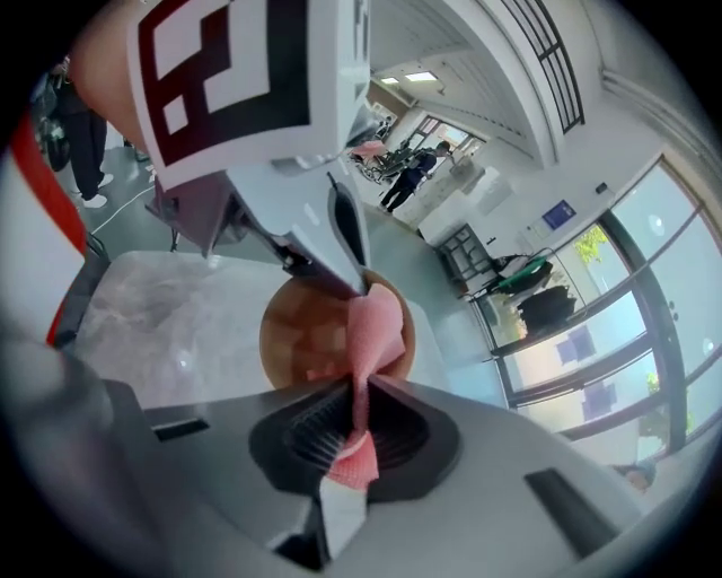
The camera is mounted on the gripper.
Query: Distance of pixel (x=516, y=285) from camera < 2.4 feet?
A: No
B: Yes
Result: A
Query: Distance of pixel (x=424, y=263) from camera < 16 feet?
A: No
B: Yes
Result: B
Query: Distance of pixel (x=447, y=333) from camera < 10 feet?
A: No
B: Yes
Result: B
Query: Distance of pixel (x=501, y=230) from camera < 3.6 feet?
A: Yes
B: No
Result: B
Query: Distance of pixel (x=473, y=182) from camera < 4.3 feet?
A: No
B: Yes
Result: A
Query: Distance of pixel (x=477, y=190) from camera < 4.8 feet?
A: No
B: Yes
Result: A
